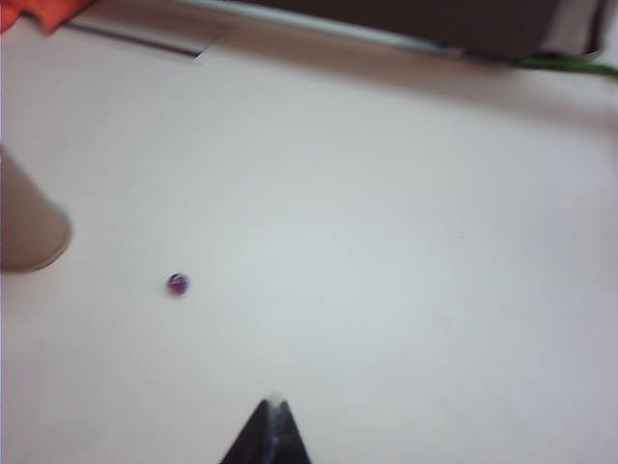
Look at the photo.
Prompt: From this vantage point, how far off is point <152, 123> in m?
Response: 0.498

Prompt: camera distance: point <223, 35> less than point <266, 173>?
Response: Nope

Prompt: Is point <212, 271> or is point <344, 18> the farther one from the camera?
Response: point <344, 18>

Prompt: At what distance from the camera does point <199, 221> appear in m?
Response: 0.408

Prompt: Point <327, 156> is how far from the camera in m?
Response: 0.471

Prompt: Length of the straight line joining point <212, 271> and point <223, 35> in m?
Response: 0.404

